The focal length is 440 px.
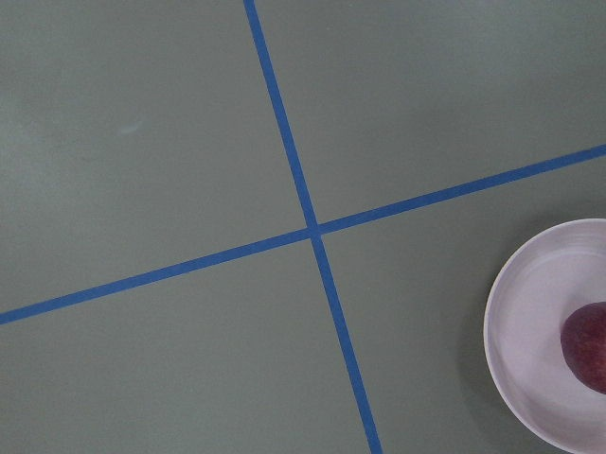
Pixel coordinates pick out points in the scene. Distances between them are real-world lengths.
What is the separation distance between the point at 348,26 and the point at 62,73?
28.7cm

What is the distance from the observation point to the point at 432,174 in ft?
1.367

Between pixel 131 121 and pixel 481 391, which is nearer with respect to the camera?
pixel 481 391

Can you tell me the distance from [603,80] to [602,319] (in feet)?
0.750

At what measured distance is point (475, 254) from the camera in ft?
1.342

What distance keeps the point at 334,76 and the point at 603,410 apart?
0.390m

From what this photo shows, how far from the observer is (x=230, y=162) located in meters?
0.422

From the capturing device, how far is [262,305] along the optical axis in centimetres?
41.0

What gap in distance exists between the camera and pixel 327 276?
41.1 cm

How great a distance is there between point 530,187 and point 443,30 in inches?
6.84

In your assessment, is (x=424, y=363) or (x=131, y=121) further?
(x=131, y=121)

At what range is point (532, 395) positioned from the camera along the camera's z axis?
388 mm

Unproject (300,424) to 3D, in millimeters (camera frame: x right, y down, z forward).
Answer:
(-2, 178, 399)

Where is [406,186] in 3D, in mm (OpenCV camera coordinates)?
(98, -40, 416)

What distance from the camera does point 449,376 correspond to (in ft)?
1.313

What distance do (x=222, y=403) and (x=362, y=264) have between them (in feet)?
0.596

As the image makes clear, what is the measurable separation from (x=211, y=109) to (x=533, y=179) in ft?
1.031

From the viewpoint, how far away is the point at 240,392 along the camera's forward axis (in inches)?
15.87

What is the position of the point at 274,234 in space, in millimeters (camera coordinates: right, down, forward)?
(-27, 5, 415)

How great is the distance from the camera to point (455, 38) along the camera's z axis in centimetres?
42.8
